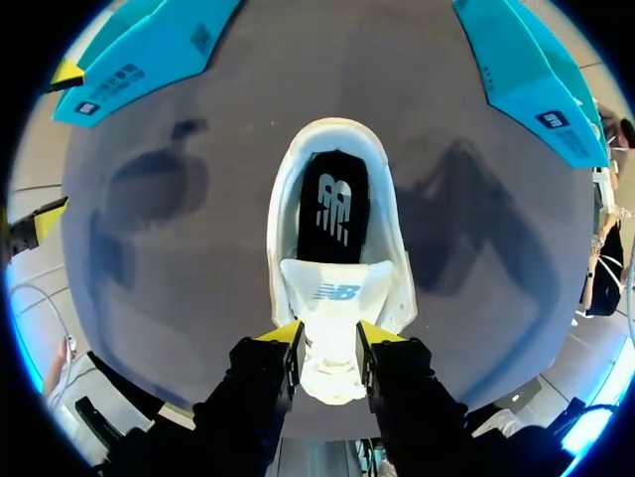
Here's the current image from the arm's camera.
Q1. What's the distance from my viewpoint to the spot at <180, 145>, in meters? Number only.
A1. 0.189

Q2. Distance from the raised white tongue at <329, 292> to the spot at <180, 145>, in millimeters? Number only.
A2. 250

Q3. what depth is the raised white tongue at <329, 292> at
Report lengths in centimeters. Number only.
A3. 12.4

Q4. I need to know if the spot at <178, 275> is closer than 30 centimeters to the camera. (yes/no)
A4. yes

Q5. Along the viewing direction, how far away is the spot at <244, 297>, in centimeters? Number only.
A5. 22.7

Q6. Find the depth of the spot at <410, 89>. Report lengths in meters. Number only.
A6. 0.190

